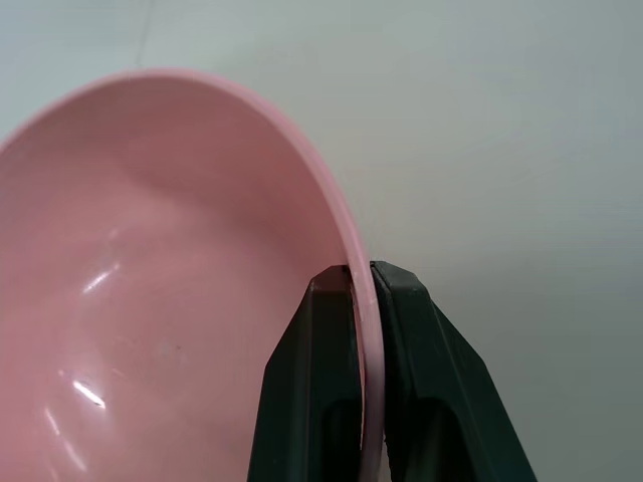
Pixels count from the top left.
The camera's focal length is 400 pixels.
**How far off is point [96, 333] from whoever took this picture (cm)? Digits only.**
14.3

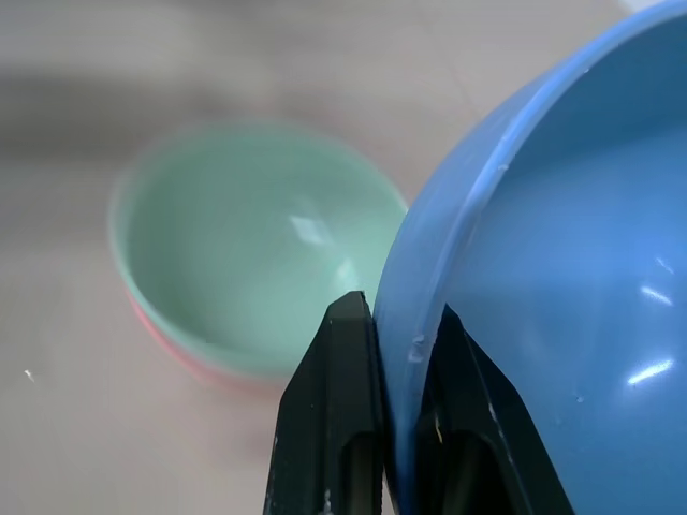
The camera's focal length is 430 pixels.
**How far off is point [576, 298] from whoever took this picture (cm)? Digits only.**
13.8

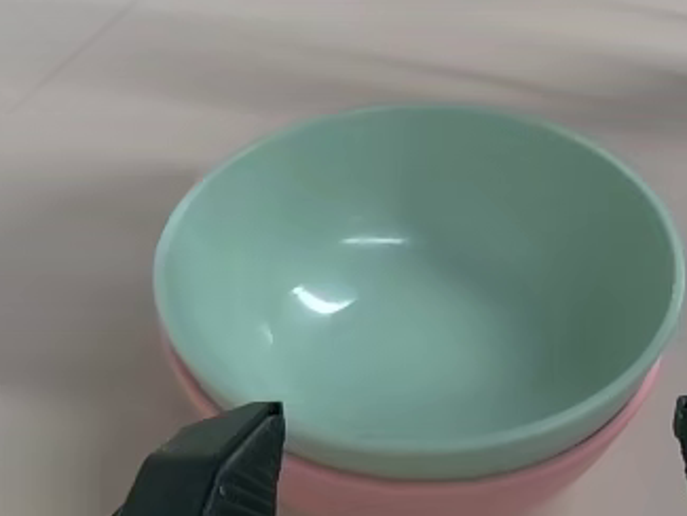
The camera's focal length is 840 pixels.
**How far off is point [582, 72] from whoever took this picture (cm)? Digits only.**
41.5

